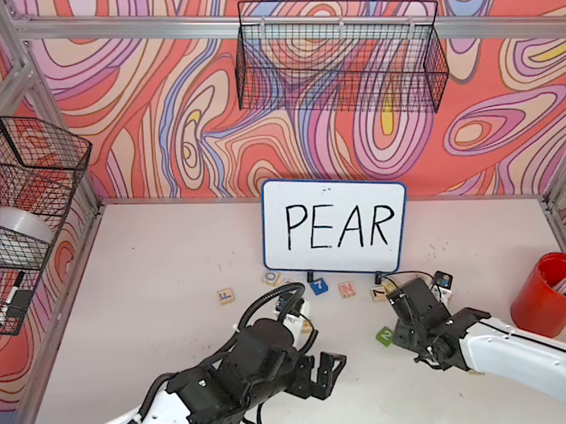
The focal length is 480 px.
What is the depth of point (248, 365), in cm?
58.6
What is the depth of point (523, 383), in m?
0.57
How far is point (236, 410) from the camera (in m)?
0.59
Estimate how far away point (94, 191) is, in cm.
122.7
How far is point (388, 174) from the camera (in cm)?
121.5
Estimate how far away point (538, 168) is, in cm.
120.8
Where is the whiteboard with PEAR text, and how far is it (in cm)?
(323, 226), 102.6 cm
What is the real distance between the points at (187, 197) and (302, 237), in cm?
38.5
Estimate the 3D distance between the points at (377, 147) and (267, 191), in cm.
32.6
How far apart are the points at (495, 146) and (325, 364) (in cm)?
75.3
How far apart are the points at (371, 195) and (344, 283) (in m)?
0.20
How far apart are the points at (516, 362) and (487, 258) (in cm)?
59.0
